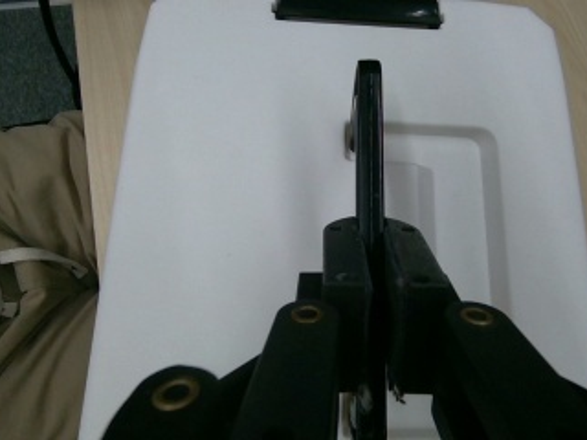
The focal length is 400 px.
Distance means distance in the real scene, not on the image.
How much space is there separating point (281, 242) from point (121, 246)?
6.7 cm

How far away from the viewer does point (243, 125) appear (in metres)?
0.188

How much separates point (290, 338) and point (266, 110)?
0.144 metres

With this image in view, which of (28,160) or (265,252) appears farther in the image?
(28,160)

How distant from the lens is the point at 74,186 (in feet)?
1.464

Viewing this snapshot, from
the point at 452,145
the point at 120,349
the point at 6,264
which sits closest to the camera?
the point at 120,349

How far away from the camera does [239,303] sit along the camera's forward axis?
17.1cm

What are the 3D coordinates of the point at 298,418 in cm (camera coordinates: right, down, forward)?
(0.1, 2.5, 5.0)

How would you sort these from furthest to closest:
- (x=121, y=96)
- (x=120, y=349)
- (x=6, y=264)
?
(x=6, y=264)
(x=121, y=96)
(x=120, y=349)

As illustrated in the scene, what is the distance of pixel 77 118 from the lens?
475 mm

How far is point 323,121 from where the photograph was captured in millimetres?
188

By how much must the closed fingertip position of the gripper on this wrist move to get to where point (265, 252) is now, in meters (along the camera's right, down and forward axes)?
(-0.031, 0.007, 0.064)

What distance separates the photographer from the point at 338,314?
70 mm

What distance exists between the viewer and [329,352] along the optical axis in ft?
0.200

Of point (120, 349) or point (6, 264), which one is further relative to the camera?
point (6, 264)

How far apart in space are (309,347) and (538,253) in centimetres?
15.8

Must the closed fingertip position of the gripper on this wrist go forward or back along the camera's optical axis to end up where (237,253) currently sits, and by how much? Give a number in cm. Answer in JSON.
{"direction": "forward", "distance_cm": 6.4}

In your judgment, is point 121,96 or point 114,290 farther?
point 121,96

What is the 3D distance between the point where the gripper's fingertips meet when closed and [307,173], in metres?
0.078

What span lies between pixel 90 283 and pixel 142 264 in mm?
363

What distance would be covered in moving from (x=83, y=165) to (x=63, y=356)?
0.648ft

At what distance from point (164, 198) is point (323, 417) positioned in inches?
5.84

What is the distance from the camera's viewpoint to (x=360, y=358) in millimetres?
77

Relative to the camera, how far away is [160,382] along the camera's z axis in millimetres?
59

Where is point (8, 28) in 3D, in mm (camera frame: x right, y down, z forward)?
(-778, -526, 1158)

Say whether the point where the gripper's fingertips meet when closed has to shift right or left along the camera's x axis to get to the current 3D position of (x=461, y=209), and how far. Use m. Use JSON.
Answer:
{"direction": "right", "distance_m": 0.062}

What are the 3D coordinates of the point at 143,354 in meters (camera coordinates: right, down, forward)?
(-0.060, 0.054, 0.166)
